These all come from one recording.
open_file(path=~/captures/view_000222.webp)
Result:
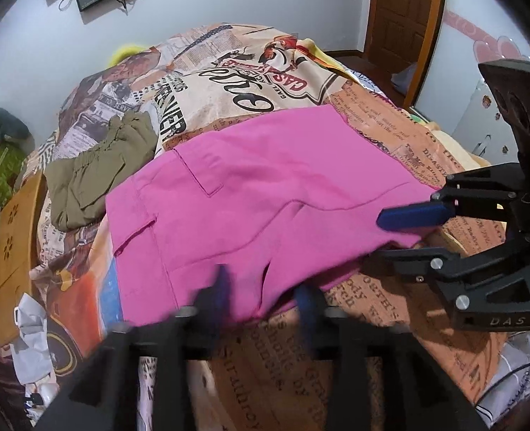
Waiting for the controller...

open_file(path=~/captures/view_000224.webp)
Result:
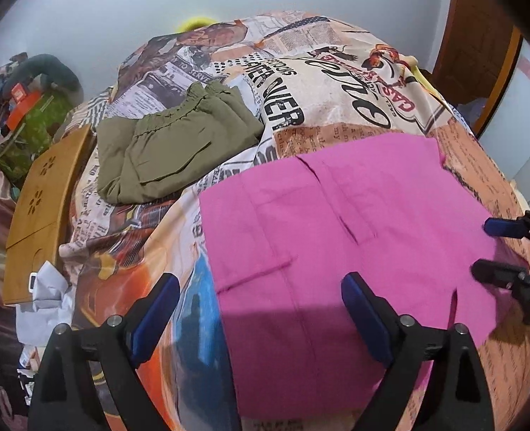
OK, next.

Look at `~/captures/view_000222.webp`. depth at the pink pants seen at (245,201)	15.7 cm
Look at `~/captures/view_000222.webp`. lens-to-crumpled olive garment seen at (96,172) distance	30.6 cm
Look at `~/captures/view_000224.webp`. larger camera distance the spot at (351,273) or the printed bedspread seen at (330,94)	the printed bedspread seen at (330,94)
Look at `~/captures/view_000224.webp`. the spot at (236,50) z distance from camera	44.1 cm
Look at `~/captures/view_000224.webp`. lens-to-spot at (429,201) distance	14.1 cm
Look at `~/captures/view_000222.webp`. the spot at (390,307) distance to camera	11.0 cm
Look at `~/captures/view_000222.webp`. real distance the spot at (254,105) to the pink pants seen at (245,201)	22.5 cm
